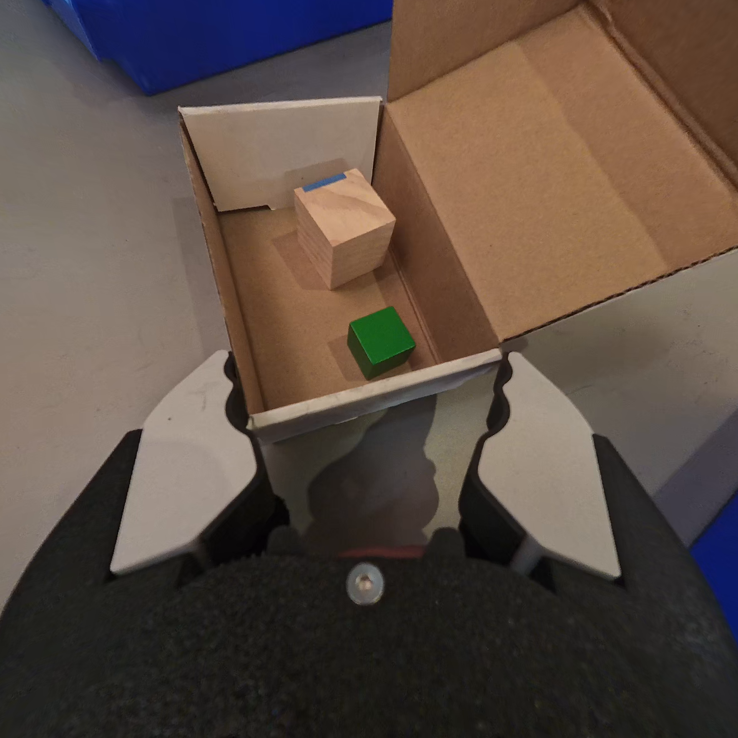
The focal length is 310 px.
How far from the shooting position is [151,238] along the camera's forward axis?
7.10 inches

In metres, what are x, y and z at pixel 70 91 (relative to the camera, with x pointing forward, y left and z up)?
(0.206, 0.198, 0.185)

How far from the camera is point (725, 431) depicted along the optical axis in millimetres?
196

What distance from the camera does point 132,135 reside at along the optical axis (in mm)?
202

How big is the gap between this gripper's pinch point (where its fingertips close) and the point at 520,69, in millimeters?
154

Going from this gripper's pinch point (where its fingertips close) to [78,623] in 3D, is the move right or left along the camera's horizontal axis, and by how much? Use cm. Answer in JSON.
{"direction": "left", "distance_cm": 4.4}

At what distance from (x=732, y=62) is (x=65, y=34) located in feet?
1.27

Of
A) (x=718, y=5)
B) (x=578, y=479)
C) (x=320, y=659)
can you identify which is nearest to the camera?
(x=320, y=659)

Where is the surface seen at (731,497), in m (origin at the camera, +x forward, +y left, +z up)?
(0.182, -0.213, -0.076)

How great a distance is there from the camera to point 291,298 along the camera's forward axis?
0.18 metres

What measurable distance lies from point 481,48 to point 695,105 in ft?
0.32

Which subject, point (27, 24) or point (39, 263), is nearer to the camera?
point (39, 263)

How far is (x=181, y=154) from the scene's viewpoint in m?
0.20

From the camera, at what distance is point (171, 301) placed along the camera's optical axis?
6.70 inches

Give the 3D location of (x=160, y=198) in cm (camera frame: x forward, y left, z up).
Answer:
(19.0, 12.8, 10.5)

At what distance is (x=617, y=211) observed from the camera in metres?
0.13

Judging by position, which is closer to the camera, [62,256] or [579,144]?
[579,144]

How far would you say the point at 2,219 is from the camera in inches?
6.70

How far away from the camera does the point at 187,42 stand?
0.659 ft

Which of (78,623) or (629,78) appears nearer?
(78,623)

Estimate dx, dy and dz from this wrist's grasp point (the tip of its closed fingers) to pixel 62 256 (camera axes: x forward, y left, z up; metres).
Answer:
(0.025, 0.166, 0.052)

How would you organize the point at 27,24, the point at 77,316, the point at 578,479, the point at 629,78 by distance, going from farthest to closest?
the point at 27,24 → the point at 77,316 → the point at 629,78 → the point at 578,479

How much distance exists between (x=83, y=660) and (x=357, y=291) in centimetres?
17.2

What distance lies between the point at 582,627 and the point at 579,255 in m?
0.13

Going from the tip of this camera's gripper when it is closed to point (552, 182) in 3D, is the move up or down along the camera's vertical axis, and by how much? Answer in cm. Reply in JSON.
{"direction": "up", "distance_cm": 7.2}

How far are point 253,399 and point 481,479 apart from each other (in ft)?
0.32

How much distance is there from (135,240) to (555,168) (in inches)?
8.70
